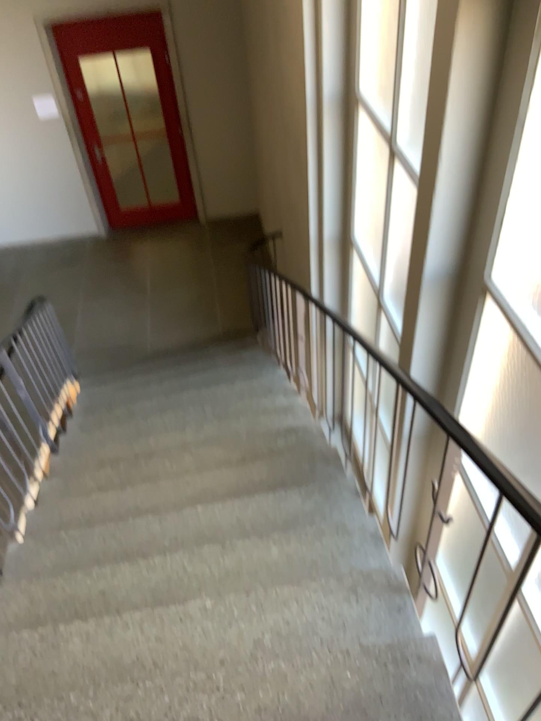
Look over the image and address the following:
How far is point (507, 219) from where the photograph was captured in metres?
1.79

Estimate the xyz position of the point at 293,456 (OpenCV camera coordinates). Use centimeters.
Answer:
(13, 56, 327)

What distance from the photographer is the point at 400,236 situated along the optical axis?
2.49 meters

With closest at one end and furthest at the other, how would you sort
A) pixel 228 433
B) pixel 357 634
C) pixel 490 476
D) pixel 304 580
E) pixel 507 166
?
pixel 490 476, pixel 507 166, pixel 357 634, pixel 304 580, pixel 228 433

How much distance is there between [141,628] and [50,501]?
1209 millimetres

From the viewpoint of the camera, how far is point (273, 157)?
483cm

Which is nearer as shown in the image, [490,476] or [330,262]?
[490,476]

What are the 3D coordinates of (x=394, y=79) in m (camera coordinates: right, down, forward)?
(0.65, -1.43, 3.14)

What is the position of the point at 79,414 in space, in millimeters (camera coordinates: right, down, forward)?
(-1391, 447, 4410)

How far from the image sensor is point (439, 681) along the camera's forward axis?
69.7 inches

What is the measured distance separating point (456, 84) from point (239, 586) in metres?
1.85

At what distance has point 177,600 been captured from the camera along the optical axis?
224 cm

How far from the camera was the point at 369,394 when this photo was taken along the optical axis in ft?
8.07

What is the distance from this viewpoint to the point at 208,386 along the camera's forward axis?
4.62 m

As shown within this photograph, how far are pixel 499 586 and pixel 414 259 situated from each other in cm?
124

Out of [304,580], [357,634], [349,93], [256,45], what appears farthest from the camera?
[256,45]

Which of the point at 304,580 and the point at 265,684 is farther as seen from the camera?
the point at 304,580

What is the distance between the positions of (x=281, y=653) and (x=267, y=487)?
3.69 feet

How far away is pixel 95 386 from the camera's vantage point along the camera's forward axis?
195 inches

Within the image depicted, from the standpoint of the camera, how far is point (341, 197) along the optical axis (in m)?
3.56

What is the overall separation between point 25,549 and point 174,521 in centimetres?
67

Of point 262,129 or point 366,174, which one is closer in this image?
point 366,174

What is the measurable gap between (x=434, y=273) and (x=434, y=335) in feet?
0.98
